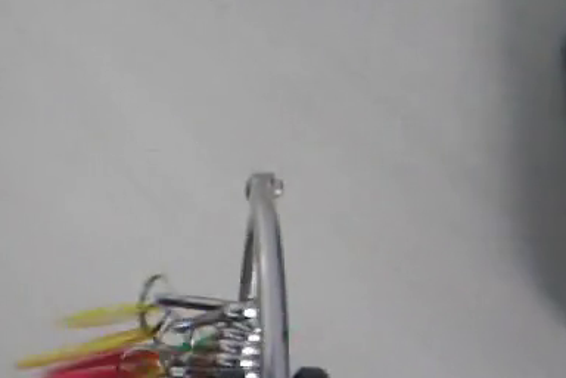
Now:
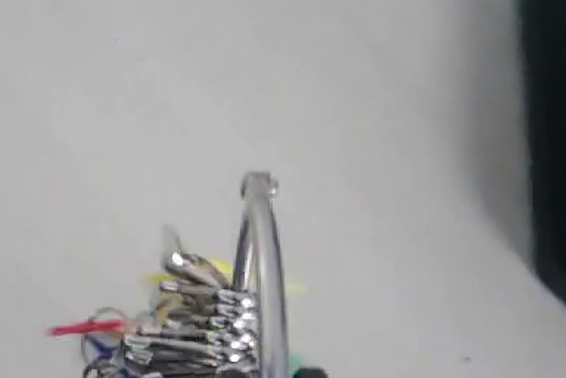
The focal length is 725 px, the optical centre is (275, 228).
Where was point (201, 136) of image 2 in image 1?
[229, 228]
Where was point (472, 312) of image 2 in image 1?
out of view
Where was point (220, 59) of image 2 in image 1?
[246, 145]
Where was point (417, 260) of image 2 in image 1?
[473, 356]
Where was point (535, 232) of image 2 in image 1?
out of view
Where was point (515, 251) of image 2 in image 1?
out of view
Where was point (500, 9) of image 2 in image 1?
[548, 71]
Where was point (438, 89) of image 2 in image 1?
[484, 162]
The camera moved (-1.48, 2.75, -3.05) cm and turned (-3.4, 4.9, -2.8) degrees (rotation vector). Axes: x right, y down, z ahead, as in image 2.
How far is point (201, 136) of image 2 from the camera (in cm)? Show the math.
Match in image 1: (229, 228)
Lens distortion: small
With the camera's turn undone = (229, 228) rotated by (3.4, -4.9, 2.8) degrees = (167, 181)
Shift in y = 181 − 136 = 45 px
Pixels from centre = 181 − 228 = -47 px
Depth = (focal length × move down − pixels from centre × move ahead) ÷ shift = (725 × 2.75 − (-47) × (-3.05)) ÷ 45 = (1993.75 − 143.35) ÷ 45 = 1850.4 ÷ 45 = 41.1 cm
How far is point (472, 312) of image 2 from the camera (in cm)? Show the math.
Match in image 1: out of view, so can't triangulate
Depth by eye ≈ 38.9 cm
